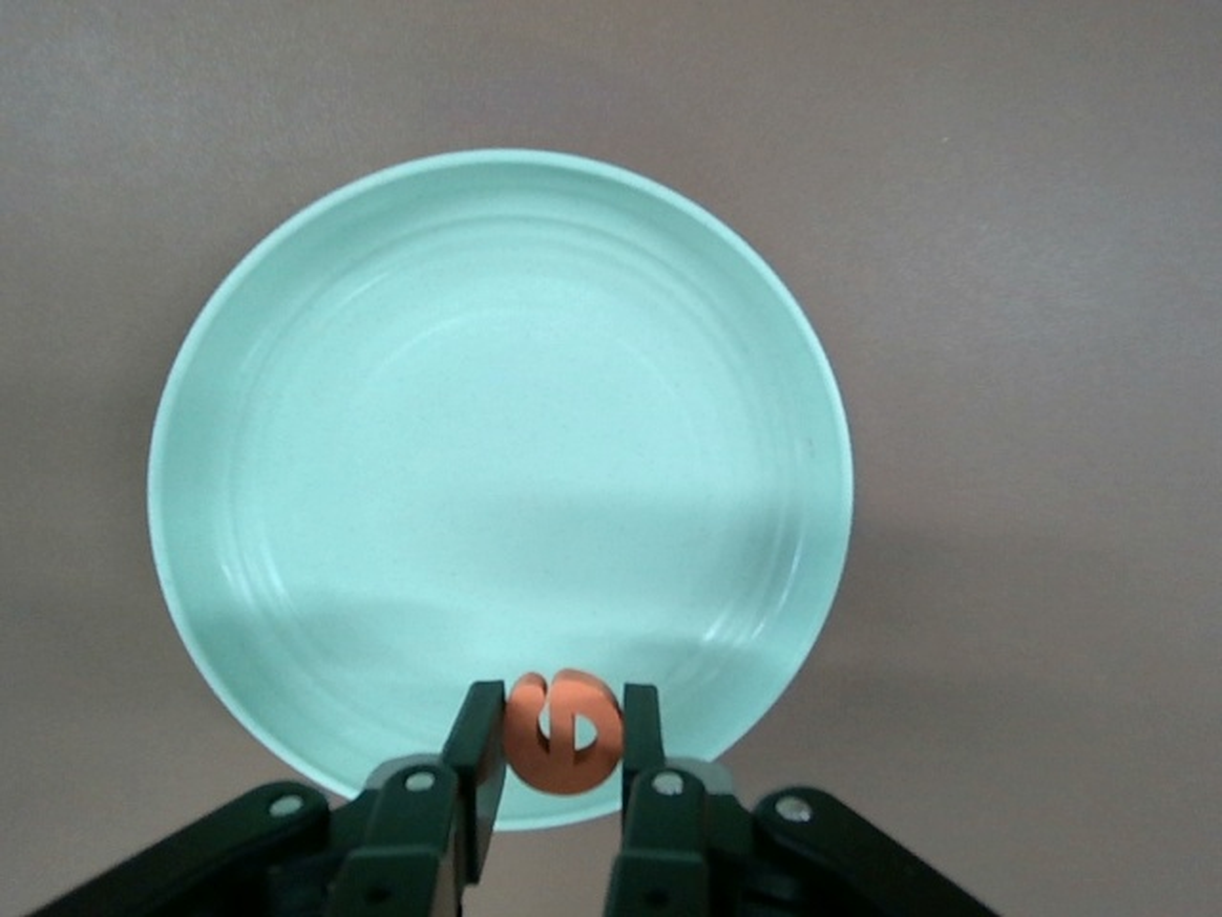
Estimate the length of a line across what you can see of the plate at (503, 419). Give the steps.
Real size ≈ 19.4 cm
Edges: (149, 501), (844, 427)
Apparent size = √((844 − 149)² + (501 − 427)²) = 699 px
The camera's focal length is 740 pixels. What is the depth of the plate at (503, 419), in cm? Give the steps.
Depth = focal length × real size / apparent size = 740 × 19.4 / 699 = 20.5 cm
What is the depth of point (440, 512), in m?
0.23
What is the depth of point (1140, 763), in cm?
28.2
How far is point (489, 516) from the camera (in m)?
0.23
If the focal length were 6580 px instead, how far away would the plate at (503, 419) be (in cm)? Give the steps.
Depth = focal length × real size / apparent size = 6580 × 19.4 / 699 = 182.6 cm
